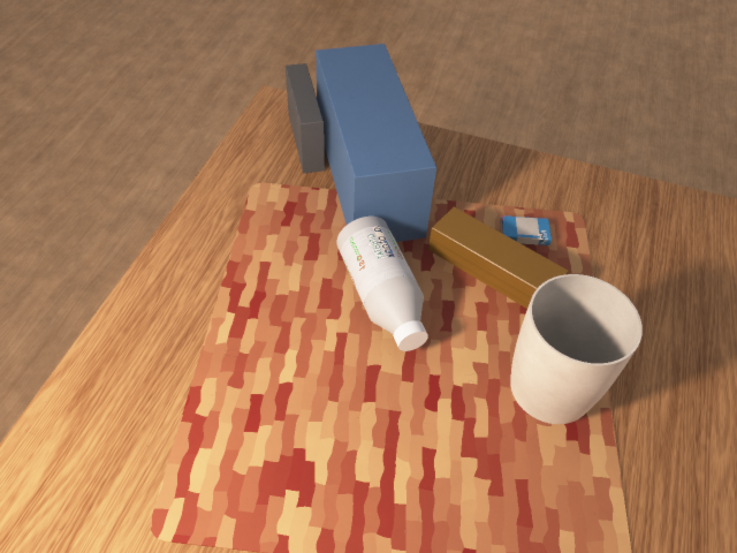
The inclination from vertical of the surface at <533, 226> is 90 degrees.
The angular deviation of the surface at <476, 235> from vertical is 90 degrees.
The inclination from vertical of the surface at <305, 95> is 90 degrees.
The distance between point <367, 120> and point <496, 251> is 19 cm.
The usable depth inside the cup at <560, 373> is 11 cm.
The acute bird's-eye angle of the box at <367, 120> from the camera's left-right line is 77 degrees.
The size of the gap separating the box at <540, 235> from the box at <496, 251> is 2 cm.
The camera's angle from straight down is 39 degrees.
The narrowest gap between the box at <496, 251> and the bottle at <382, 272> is 4 cm.
